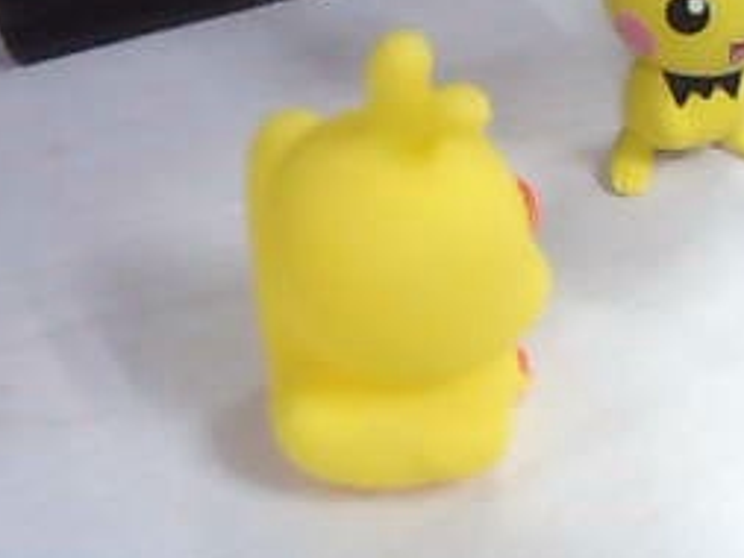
Prompt: Am I right that the yellow toy located at (404, 277) is wider than 20 millimeters? Write 1 for yes and 0 for no.
Response: 1

